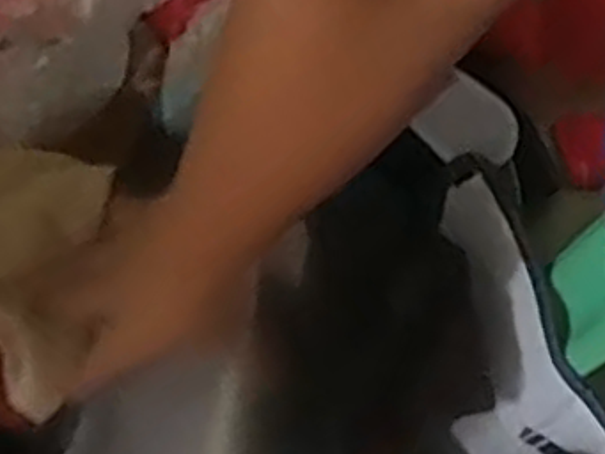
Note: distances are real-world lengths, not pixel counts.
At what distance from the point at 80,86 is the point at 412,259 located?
23.7 centimetres

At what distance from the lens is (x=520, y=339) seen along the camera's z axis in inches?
24.62

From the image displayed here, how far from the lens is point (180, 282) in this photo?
0.483m

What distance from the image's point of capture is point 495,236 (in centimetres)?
62.5

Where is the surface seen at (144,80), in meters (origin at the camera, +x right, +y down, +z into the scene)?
(-0.115, -0.106, 0.733)

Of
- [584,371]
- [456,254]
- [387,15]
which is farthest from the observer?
[456,254]

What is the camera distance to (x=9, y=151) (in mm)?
614

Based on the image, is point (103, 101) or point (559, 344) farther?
point (103, 101)

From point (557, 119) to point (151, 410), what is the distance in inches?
14.87

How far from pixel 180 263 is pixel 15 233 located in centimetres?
16.6

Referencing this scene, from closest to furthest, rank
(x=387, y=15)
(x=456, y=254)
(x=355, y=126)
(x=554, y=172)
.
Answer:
(x=387, y=15)
(x=355, y=126)
(x=456, y=254)
(x=554, y=172)

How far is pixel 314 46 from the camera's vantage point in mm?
326

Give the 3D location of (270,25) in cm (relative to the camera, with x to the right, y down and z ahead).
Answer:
(-1.0, -6.5, 32.8)

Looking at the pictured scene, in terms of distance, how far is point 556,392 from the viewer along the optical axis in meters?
0.607

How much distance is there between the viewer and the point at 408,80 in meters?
0.351

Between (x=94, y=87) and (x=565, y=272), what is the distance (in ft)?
1.025

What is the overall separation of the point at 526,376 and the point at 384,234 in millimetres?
124

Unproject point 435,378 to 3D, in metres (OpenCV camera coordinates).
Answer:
(0.084, 0.096, 0.642)

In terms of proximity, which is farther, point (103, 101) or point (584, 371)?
point (103, 101)

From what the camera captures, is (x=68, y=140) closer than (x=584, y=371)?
No

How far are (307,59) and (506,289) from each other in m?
0.337

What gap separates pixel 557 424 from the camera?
2.030ft

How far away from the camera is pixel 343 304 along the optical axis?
0.637 metres
